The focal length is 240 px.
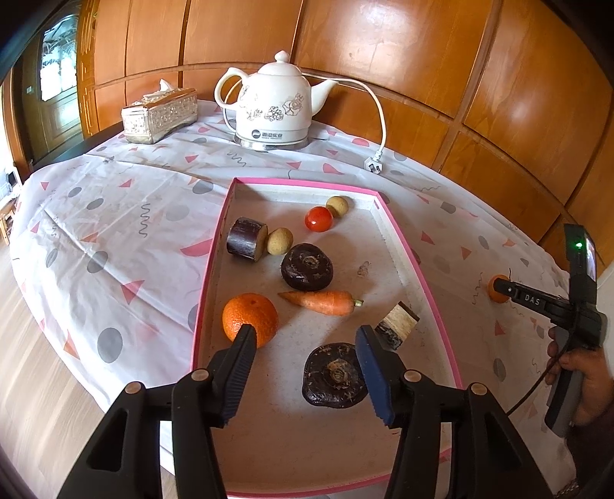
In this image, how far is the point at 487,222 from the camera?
1.262 feet

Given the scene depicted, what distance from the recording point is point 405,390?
7.0 centimetres

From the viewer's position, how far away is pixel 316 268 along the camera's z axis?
0.190 meters

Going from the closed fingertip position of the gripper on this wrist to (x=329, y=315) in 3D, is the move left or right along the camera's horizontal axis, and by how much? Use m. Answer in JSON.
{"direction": "right", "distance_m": 0.020}

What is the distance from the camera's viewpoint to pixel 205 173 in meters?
0.306

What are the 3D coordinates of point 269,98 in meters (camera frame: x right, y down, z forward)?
(-0.059, -0.282, 0.316)

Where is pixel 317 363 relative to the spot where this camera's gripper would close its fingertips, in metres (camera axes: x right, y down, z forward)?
(0.008, 0.026, 0.012)

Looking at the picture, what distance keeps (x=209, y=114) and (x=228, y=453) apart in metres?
0.679

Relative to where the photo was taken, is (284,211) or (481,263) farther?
(481,263)

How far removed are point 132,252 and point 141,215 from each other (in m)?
0.066

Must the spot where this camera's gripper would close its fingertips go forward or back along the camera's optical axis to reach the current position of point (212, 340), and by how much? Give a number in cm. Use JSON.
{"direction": "forward", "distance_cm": 2.8}

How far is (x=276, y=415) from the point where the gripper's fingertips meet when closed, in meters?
0.065

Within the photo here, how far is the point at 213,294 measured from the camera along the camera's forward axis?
0.581 ft

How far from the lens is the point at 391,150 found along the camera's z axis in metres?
0.435

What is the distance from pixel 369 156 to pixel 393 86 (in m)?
0.169

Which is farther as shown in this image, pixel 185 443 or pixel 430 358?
pixel 430 358

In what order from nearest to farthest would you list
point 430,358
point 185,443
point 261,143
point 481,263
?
point 185,443, point 430,358, point 481,263, point 261,143

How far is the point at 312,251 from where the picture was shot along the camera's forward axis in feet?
0.655

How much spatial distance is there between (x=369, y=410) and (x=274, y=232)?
16.6 centimetres

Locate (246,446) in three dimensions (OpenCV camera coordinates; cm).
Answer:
(-3.7, 11.4, 11.5)

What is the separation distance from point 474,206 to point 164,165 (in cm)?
60.3

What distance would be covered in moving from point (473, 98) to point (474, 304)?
0.411m

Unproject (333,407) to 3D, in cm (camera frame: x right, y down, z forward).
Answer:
(1.7, 8.6, 12.7)

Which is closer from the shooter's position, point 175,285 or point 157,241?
point 175,285

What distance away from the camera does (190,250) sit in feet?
0.694

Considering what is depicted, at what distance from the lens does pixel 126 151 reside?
1.144 feet

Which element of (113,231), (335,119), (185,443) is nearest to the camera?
(185,443)
